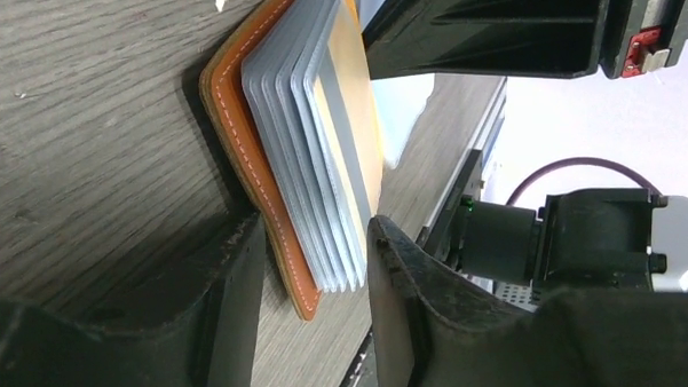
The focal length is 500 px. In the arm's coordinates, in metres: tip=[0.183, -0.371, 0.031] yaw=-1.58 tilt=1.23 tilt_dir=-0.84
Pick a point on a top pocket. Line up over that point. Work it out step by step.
Top pocket: pixel (357, 91)
Going straight down, the gripper lands at: (313, 222)
Offset right in the picture: about 0.020 m
Offset up in the picture: about 0.038 m
Picture right, in the arm's axes = (cos(yaw), sin(yaw)) = (cos(-1.58), sin(-1.58)) = (-0.009, -1.000)
Picture up, in the arm's axes = (-sin(yaw), cos(yaw)) = (1.000, -0.009)
Move = offset right * picture right + offset up * picture up = 0.020 * (-0.009, -1.000) + 0.038 * (1.000, -0.009) = (0.038, -0.020) m
Target = tip + move = (0.183, -0.371) + (0.038, -0.020) = (0.221, -0.391) m
Length of the move = sqrt(0.038^2 + (-0.020)^2) = 0.043 m
Lined up before moving (within 0.02 m)? 0.043 >= 0.02, so no
